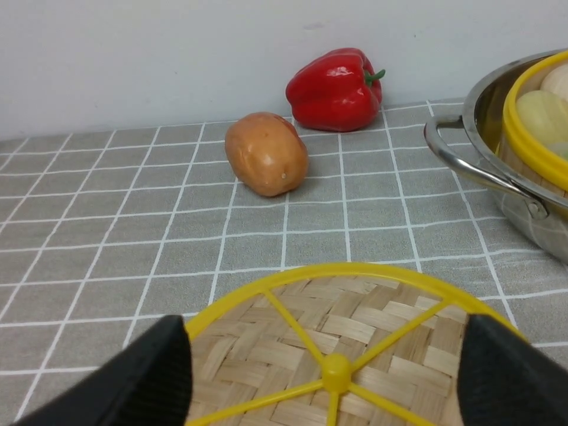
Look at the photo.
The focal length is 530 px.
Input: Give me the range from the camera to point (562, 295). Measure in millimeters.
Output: 314 mm
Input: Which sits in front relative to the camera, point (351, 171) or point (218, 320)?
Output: point (218, 320)
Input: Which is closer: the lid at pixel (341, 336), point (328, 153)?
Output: the lid at pixel (341, 336)
